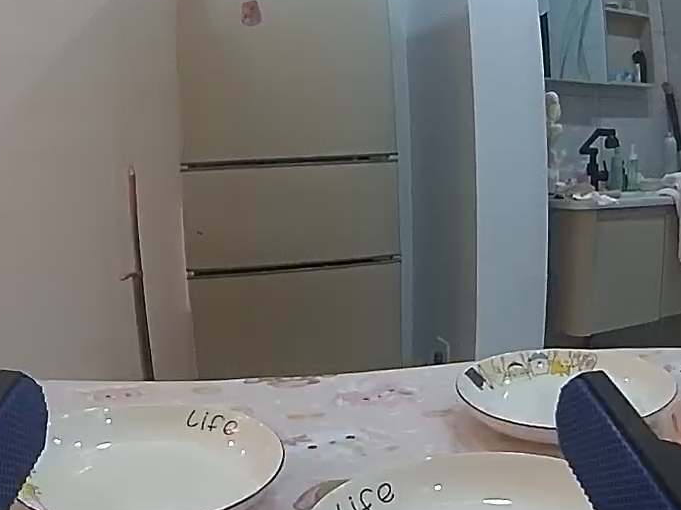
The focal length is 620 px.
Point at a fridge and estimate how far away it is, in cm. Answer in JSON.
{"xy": [284, 38], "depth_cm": 140.7}
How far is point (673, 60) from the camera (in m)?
2.209
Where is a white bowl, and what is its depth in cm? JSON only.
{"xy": [145, 472], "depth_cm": 42.4}
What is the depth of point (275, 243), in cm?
142.1
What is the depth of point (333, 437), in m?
0.489
